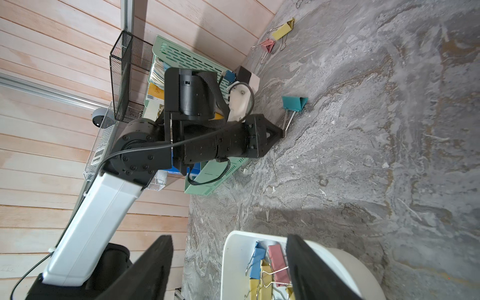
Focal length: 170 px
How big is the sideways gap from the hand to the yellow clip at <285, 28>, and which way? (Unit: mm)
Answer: 123 mm to the right
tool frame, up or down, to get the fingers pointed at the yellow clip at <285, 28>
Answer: up
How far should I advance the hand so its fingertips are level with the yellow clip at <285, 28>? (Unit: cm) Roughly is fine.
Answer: 40 cm
